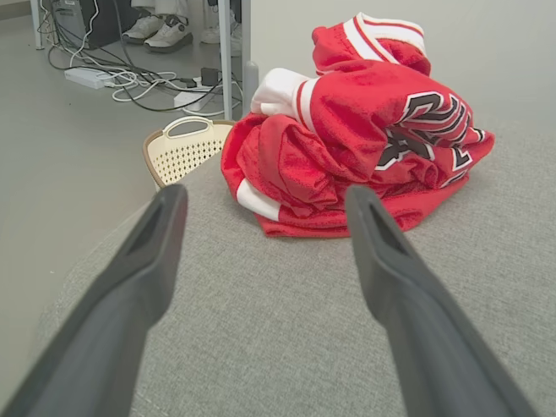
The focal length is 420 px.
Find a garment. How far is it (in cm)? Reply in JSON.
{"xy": [367, 127], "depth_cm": 26.1}
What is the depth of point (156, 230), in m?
0.09
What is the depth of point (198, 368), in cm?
23.3
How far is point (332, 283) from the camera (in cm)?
27.1
